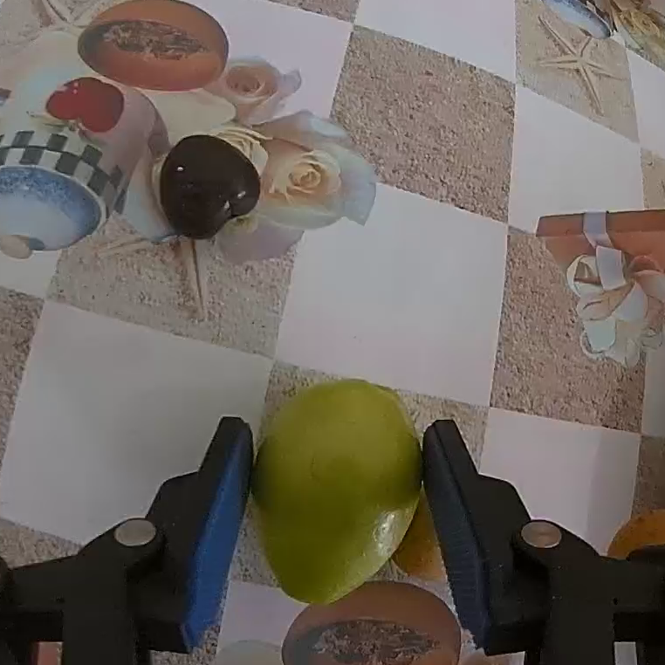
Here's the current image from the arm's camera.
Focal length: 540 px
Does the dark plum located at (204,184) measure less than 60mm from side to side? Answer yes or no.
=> Yes
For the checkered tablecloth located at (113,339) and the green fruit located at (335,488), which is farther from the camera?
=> checkered tablecloth
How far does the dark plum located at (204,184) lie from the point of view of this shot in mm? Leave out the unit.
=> 131
